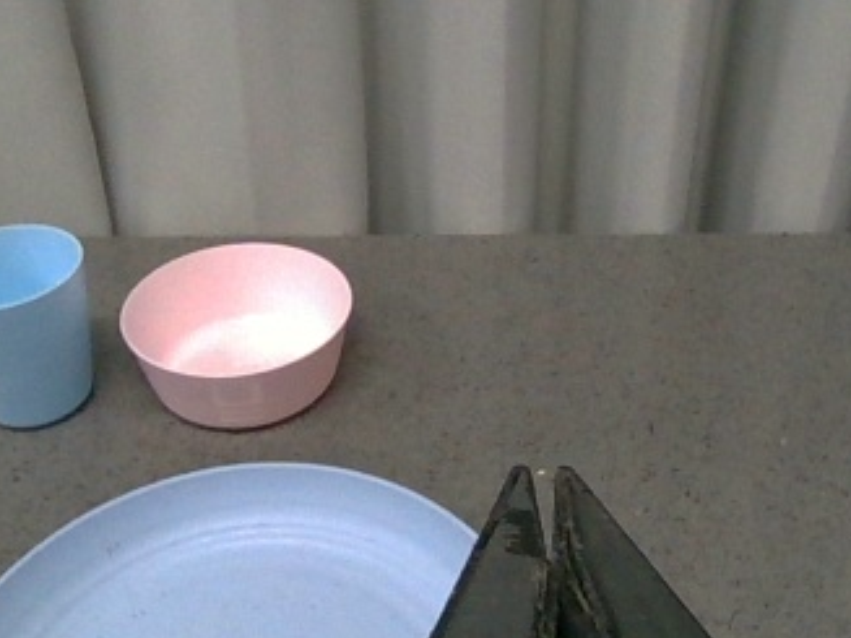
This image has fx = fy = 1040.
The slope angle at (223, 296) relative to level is 63 degrees.
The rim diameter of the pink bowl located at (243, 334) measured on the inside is 4.4 inches.
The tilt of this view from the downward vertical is 55 degrees.
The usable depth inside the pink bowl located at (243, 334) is 1.7 inches.
